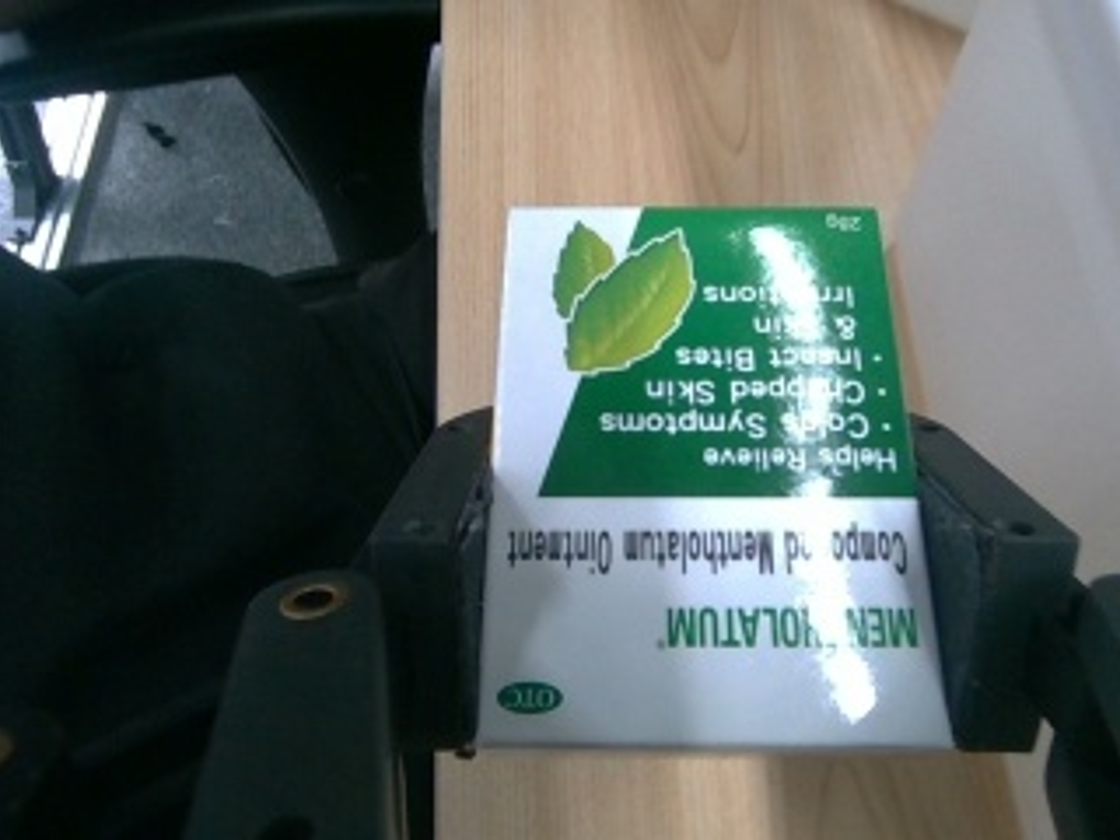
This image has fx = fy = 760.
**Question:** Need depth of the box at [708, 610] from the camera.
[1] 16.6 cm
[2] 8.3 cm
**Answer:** 2

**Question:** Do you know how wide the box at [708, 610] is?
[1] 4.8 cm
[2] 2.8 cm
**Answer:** 1

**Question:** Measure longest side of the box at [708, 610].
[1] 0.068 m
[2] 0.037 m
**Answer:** 1

